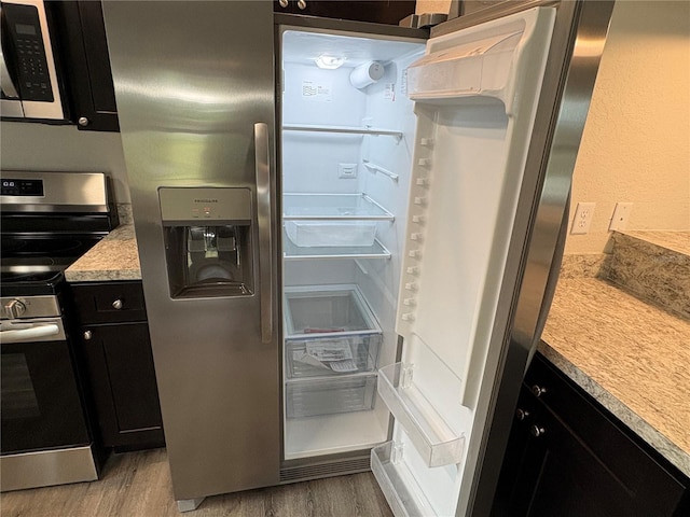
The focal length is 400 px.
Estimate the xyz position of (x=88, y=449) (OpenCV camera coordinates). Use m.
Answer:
(-1.06, 0.79, 1.65)

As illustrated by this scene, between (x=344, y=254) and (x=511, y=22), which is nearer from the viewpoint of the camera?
(x=511, y=22)

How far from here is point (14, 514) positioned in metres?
1.58

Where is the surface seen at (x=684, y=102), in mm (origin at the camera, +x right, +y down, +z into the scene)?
(1143, -525, 1338)

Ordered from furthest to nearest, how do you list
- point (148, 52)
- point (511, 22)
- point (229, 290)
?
1. point (229, 290)
2. point (148, 52)
3. point (511, 22)

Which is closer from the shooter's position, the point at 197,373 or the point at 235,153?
the point at 235,153

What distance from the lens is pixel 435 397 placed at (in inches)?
51.8

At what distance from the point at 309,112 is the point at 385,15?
0.53 meters

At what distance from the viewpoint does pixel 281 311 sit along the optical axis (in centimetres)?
138

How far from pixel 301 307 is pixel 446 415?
1.09 metres

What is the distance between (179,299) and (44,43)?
102cm

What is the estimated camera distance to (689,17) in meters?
1.25

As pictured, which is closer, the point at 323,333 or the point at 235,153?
the point at 235,153

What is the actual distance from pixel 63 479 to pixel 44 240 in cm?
104

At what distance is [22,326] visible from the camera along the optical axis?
4.54ft

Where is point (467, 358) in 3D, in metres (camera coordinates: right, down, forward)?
(0.31, 0.25, 1.00)

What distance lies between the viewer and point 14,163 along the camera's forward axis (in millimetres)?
1806

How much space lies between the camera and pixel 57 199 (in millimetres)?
1787

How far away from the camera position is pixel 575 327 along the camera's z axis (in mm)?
1142

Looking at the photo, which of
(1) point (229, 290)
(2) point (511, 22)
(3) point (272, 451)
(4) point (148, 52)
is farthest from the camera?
(3) point (272, 451)

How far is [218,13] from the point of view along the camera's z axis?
3.42 ft

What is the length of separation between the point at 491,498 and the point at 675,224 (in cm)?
124

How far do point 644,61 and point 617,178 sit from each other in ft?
1.23
